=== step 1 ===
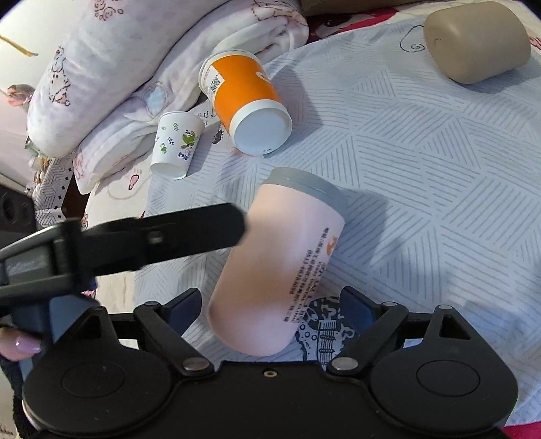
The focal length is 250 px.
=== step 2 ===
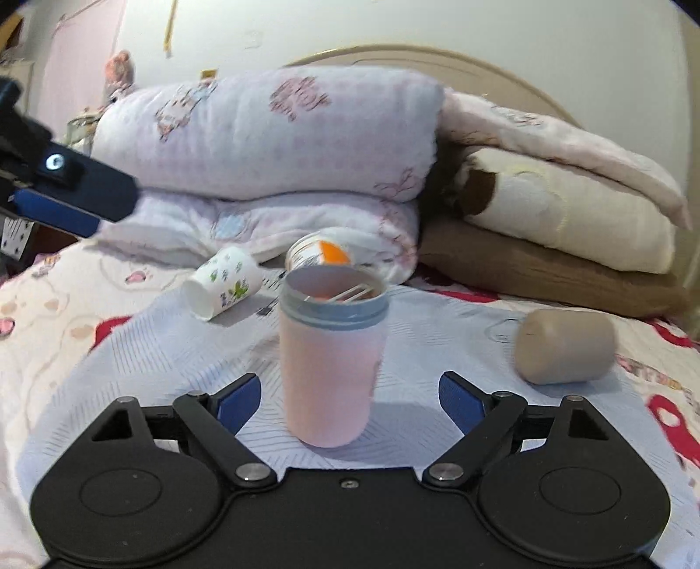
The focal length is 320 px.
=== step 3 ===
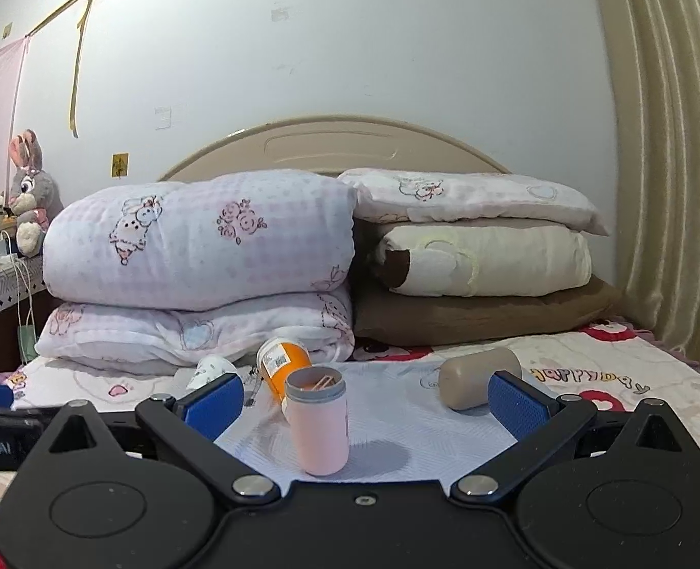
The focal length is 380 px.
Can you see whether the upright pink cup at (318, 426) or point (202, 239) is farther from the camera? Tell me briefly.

My answer is point (202, 239).

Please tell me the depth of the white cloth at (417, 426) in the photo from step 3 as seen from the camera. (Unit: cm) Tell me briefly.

47.0 cm, roughly.

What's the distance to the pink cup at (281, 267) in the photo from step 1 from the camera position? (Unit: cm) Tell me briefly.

Its depth is about 11.7 cm.

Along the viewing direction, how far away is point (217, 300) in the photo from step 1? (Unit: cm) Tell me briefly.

Point (217, 300) in the photo from step 1 sits about 12.6 cm away.

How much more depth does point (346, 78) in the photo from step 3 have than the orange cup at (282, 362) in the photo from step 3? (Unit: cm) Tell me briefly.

I'd say 60.5 cm.

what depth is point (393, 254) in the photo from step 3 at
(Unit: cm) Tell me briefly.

73.9 cm or so.

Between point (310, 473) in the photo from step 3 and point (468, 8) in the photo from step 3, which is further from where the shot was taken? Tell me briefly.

Point (468, 8) in the photo from step 3, by depth.

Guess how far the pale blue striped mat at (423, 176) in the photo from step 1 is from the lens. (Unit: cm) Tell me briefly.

15.8 cm from the camera.

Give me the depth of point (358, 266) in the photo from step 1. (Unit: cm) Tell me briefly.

The depth is 16.5 cm.

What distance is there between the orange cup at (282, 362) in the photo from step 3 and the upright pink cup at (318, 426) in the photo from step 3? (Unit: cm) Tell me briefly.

They're about 17.6 cm apart.

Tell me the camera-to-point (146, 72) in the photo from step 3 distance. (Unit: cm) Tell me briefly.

The camera is 110.2 cm from point (146, 72) in the photo from step 3.

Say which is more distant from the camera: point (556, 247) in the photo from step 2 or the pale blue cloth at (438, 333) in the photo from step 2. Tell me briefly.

Farther: point (556, 247) in the photo from step 2

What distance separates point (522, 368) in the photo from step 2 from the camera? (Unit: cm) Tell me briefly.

Close to 28.5 cm.

